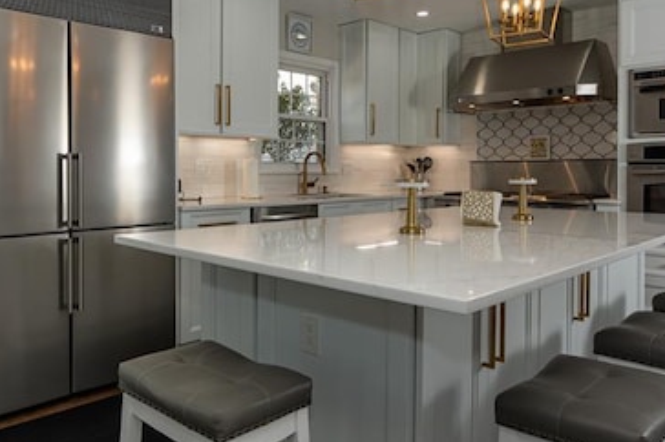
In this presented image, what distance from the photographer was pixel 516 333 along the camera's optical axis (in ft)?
6.60

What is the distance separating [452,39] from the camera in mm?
5525

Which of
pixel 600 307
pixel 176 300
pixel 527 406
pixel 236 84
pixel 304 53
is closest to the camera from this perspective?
pixel 527 406

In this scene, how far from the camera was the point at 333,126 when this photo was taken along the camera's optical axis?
5252mm

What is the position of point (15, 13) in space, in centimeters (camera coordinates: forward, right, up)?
(248, -143, 93)

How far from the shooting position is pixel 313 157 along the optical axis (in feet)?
16.9

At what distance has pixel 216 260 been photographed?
151cm

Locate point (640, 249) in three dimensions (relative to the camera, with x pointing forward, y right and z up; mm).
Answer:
(1902, 909, -76)

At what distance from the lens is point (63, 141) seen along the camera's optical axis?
8.80 feet

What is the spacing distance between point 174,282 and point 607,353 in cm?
211

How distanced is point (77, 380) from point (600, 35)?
4.52m

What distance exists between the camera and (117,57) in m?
2.87

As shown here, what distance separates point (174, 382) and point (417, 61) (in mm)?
4727

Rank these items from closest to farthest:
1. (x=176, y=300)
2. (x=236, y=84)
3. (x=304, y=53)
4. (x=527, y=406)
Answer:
(x=527, y=406)
(x=176, y=300)
(x=236, y=84)
(x=304, y=53)

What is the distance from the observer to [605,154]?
4.98 metres

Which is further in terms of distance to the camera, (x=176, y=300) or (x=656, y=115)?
(x=656, y=115)

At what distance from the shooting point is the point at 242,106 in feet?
13.2

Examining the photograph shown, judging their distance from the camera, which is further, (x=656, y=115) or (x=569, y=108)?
(x=569, y=108)

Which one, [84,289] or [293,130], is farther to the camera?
[293,130]

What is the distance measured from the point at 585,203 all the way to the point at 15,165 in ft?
12.6

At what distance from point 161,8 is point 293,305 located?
2.06 meters

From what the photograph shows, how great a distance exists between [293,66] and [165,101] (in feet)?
6.53

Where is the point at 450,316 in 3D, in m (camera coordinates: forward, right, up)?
(1.69, 0.31, -0.25)
